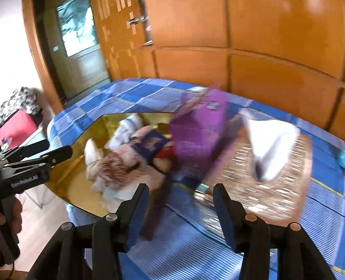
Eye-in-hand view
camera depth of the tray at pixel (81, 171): 35 cm
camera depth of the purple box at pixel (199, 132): 20 cm
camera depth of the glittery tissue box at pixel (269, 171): 14 cm
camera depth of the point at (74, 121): 57 cm
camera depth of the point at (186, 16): 45 cm
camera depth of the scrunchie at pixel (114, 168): 27 cm
